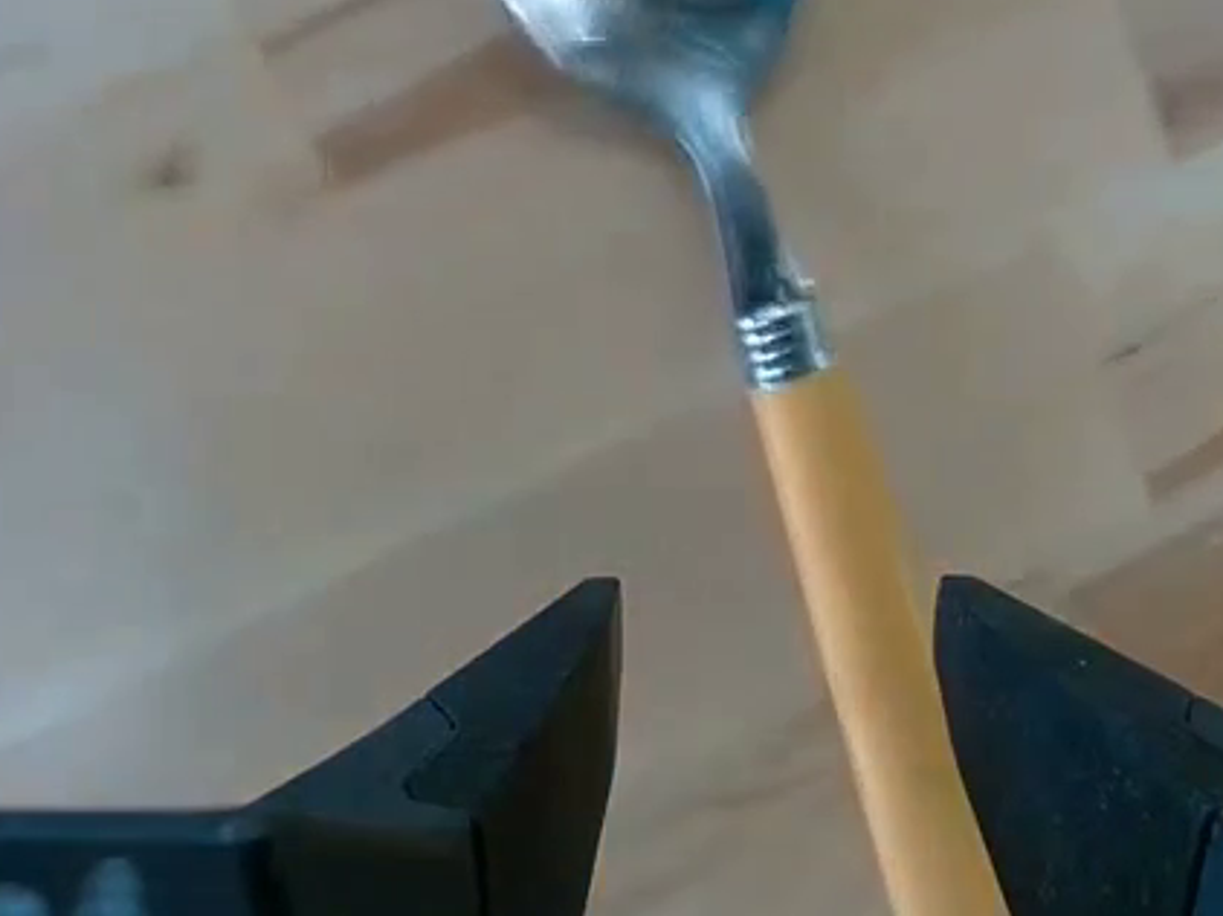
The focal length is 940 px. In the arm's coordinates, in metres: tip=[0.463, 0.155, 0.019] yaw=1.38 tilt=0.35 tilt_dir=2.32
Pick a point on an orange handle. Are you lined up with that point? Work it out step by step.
Orange handle: pixel (841, 584)
Spot straight below the gripper: (736, 580)
Offset right in the image: about 0.014 m
Offset up in the image: about 0.000 m
Image right, in the arm's axes = (cos(yaw), sin(yaw)) = (cos(1.38), sin(1.38)) = (0.190, 0.982)
Image up, in the arm's axes = (-sin(yaw), cos(yaw)) = (-0.982, 0.190)
Move = offset right * image right + offset up * image up = 0.014 * (0.190, 0.982) + 0.000 * (-0.982, 0.190) = (0.003, 0.014) m
Goal = tip + move = (0.463, 0.155) + (0.003, 0.014) = (0.466, 0.169) m
Distance to move = sqrt(0.003^2 + 0.014^2) = 0.014 m
Lined up (within 0.02 m)? 0.014 < 0.02, so yes
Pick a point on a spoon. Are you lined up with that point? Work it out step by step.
Spoon: pixel (760, 323)
Spot straight below the gripper: (736, 580)
Offset right in the image: about 0.002 m
Offset up in the image: about 0.036 m
Image right, in the arm's axes = (cos(yaw), sin(yaw)) = (cos(1.38), sin(1.38)) = (0.190, 0.982)
Image up, in the arm's axes = (-sin(yaw), cos(yaw)) = (-0.982, 0.190)
Move = offset right * image right + offset up * image up = 0.002 * (0.190, 0.982) + 0.036 * (-0.982, 0.190) = (-0.035, 0.009) m
Goal = tip + move = (0.463, 0.155) + (-0.035, 0.009) = (0.428, 0.164) m
Distance to move = sqrt((-0.035)^2 + 0.009^2) = 0.036 m
Lined up (within 0.02 m)? 0.036 >= 0.02, so no
